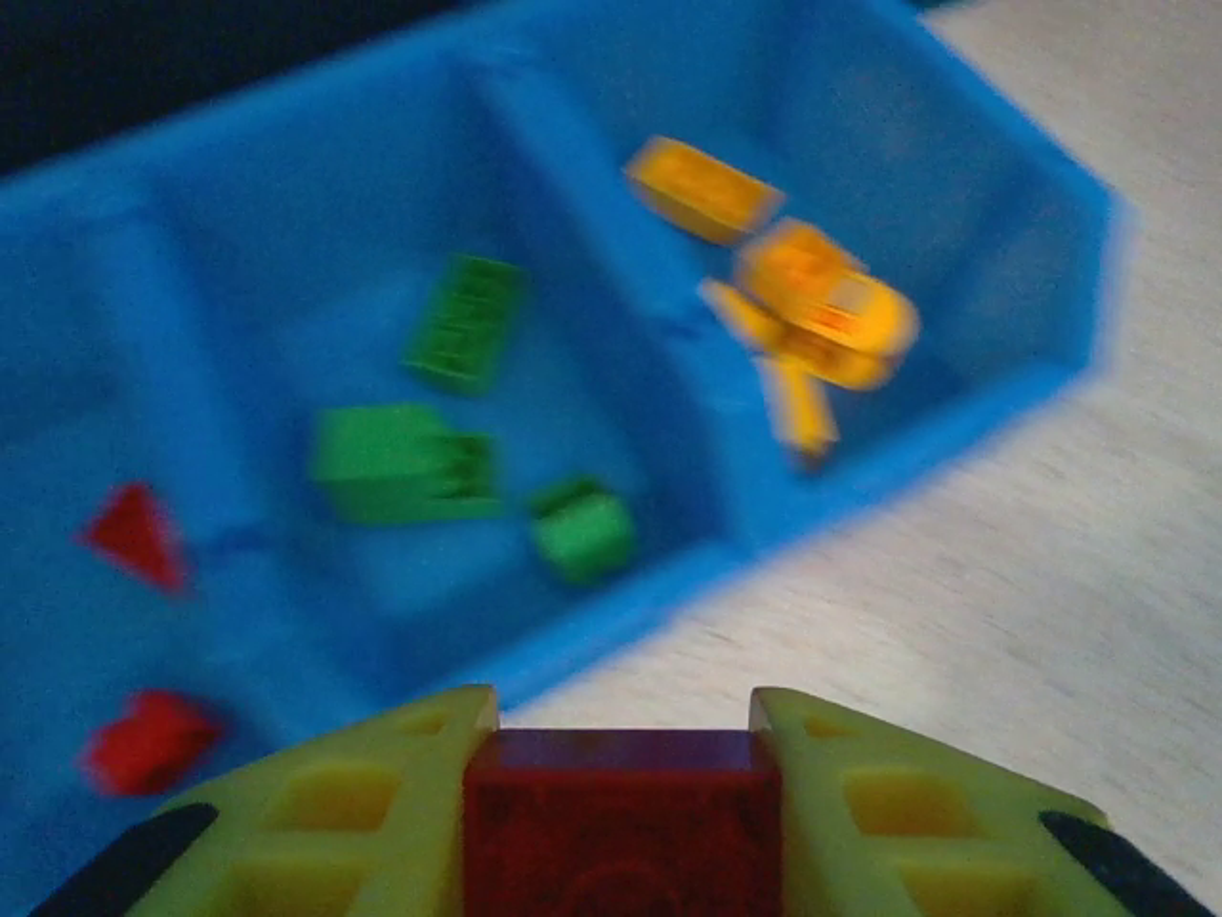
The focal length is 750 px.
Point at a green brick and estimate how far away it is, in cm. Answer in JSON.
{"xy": [583, 530], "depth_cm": 29.0}
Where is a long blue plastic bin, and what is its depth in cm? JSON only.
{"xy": [218, 276], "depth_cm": 31.1}
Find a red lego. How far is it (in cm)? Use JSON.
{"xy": [138, 755], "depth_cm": 25.8}
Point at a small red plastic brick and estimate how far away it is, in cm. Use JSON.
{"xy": [587, 822], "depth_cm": 7.2}
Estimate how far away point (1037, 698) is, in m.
0.29
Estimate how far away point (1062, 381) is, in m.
0.28
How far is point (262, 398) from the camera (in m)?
0.29
